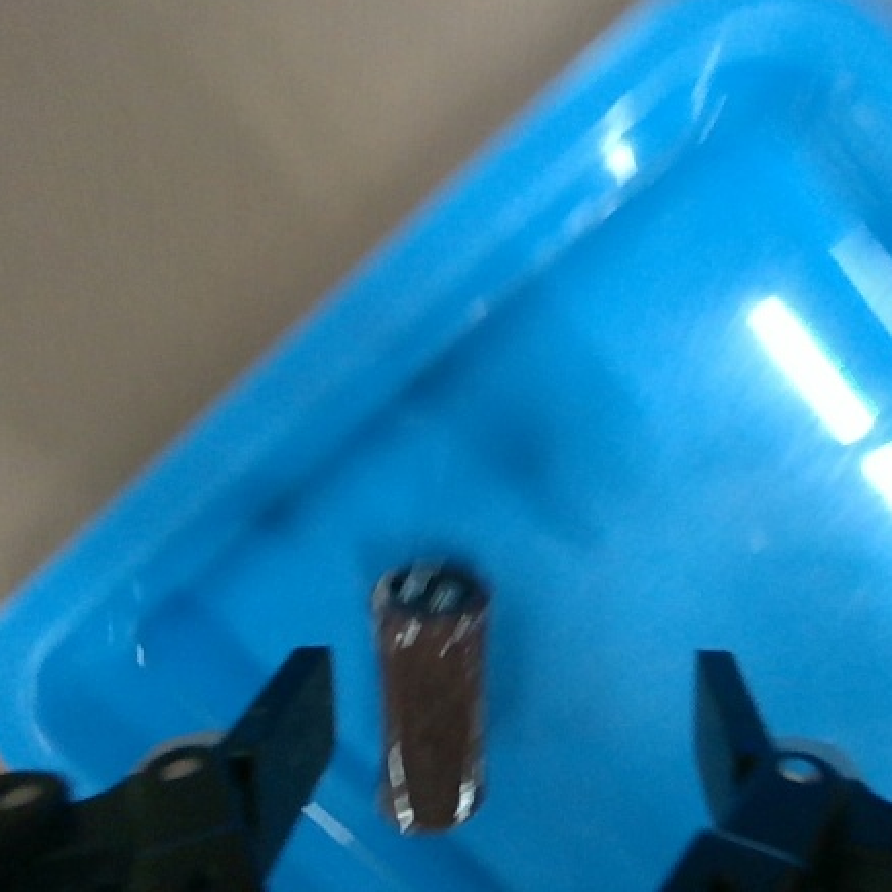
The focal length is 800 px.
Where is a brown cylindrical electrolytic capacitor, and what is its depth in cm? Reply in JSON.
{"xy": [433, 698], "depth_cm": 18.5}
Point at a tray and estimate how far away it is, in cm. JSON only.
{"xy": [720, 462], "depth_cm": 19.4}
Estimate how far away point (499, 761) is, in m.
0.220
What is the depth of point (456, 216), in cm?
15.2
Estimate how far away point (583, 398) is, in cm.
18.9
